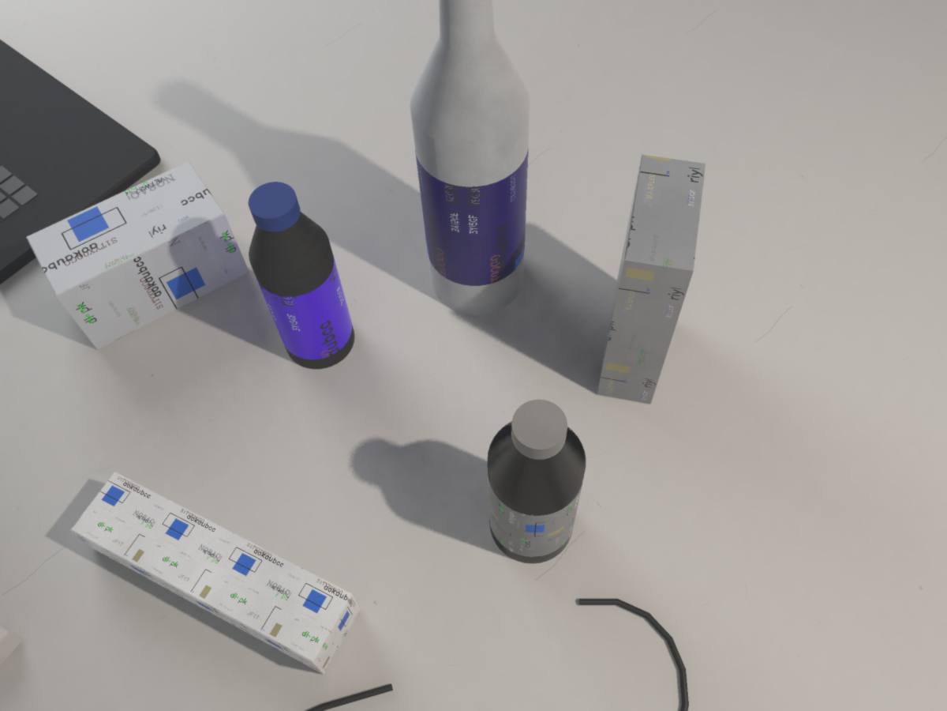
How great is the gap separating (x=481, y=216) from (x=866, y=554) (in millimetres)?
344

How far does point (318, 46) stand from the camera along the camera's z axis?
853 mm

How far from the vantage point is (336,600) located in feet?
1.744

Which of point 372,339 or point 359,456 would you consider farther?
point 372,339

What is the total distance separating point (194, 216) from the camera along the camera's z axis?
647 millimetres

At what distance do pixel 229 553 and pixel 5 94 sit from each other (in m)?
0.540

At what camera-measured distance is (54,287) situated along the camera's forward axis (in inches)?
24.25

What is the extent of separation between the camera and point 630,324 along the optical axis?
55.5 cm

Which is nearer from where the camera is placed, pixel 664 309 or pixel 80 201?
pixel 664 309

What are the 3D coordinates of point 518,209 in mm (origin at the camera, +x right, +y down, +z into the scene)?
(31, -102, 598)

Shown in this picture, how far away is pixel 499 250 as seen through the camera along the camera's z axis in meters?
0.620

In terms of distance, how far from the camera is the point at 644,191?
526mm

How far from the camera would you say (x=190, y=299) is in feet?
2.277

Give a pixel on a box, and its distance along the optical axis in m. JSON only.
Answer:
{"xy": [652, 276], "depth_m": 0.507}

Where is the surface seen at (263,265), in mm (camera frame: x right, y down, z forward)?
(-138, -59, 560)

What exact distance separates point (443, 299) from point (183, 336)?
209 millimetres

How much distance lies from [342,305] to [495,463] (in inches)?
7.79
